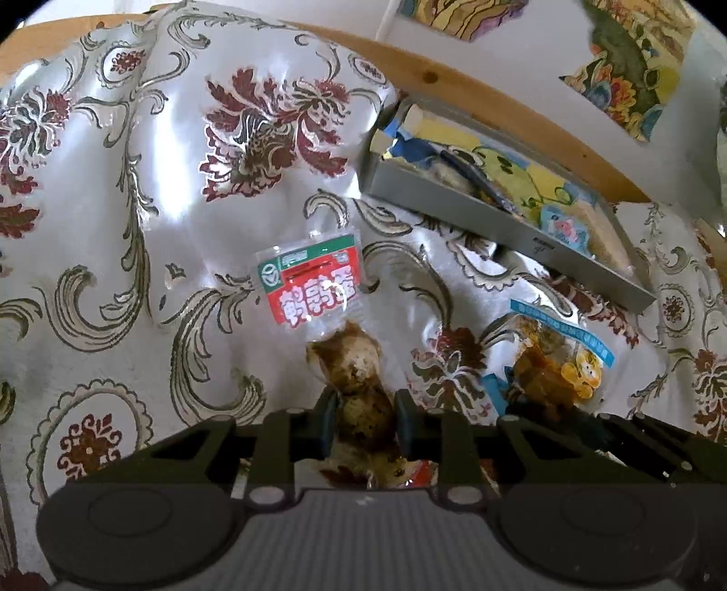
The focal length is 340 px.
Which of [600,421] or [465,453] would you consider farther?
[600,421]

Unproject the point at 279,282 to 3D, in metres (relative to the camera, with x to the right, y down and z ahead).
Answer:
(-0.036, -0.014, 0.134)

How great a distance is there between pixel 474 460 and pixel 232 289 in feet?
0.577

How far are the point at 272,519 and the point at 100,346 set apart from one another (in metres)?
0.160

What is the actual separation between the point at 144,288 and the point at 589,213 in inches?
18.06

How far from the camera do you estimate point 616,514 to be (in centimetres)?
4.2

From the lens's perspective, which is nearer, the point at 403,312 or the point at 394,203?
the point at 403,312

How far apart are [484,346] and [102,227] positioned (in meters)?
0.269

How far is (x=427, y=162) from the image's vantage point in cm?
29.7

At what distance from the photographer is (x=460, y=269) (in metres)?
0.201

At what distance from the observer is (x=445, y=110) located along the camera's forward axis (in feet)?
1.369

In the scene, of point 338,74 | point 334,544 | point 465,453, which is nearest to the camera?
point 334,544

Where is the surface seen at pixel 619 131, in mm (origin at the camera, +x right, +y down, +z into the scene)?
(481, -351, 432)

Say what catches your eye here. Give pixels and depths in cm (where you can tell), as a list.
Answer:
- grey tray (508,223): 27.4 cm
- flowery tablecloth (113,181): 16.6 cm
- clear egg pack (317,291)

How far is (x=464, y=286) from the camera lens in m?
0.203

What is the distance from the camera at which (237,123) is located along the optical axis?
220 millimetres

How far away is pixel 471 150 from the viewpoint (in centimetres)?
41.7

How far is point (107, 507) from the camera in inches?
1.73
